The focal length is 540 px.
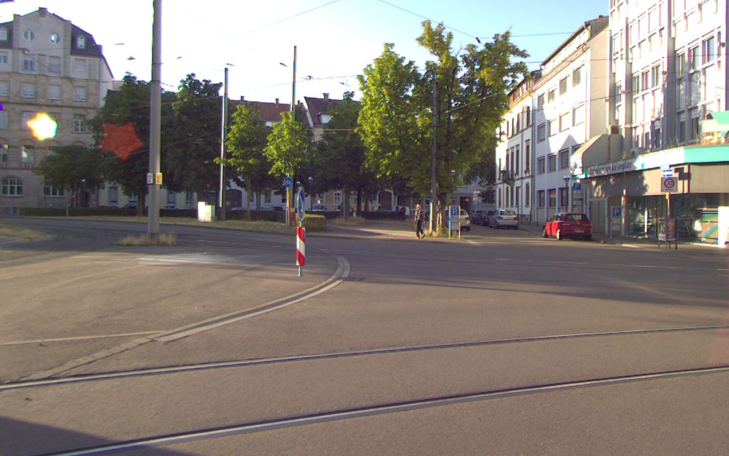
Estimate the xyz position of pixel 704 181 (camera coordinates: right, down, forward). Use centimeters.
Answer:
(1339, -176, 2126)

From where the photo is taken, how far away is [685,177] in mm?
21696

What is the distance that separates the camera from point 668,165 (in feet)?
71.8

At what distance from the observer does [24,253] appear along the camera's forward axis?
14.9m

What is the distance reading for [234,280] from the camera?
959 cm

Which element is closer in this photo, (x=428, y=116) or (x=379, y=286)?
(x=379, y=286)

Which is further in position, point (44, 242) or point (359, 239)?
point (359, 239)

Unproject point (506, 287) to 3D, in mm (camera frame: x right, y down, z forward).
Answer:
(2485, 990, 9489)

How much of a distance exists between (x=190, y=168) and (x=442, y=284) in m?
35.7

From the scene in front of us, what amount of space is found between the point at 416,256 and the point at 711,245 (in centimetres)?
1375

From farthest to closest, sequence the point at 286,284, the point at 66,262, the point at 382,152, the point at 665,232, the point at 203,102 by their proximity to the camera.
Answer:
the point at 203,102 > the point at 382,152 > the point at 665,232 > the point at 66,262 > the point at 286,284

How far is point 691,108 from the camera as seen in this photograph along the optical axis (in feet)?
83.9

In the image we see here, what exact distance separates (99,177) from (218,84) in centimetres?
2197

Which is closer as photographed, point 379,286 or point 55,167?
point 379,286

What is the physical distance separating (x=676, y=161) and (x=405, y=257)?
1431cm

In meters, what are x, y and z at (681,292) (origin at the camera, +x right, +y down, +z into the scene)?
(5.42, 1.05, 9.31)

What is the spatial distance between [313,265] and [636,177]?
19.8 m

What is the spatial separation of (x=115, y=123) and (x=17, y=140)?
2870 cm

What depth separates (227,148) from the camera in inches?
1698

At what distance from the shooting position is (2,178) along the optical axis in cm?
6741

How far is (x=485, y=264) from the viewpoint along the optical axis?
13.4m

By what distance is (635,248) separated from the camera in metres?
20.7

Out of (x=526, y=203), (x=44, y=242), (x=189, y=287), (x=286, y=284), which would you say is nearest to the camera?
(x=189, y=287)
